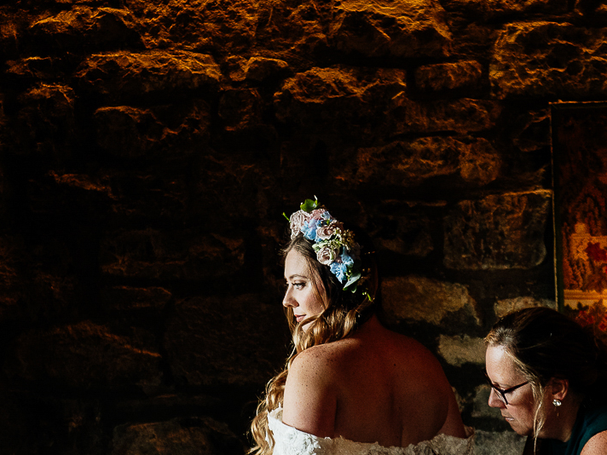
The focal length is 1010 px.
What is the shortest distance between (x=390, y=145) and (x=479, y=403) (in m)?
0.88

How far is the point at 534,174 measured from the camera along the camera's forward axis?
11.0 ft

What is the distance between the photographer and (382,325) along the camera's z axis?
107 inches

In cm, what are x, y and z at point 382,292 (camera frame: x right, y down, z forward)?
(25, 21, 331)

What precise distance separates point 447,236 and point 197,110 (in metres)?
0.92

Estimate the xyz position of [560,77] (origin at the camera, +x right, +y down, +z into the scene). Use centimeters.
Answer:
(83, -49, 338)

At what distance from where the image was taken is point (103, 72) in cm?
338

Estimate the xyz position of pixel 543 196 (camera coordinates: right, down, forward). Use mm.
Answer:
(768, -100, 3351)

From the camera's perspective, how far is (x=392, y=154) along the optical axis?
3.35 metres

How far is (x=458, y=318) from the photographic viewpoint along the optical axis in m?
3.33

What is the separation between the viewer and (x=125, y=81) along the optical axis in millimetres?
3370

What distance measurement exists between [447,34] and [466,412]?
4.07ft

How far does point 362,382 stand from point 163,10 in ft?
5.15

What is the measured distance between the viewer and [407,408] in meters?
2.54

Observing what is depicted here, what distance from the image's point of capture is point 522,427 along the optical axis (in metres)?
2.38

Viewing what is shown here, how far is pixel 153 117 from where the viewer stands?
335 cm

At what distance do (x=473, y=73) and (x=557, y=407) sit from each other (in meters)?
1.39
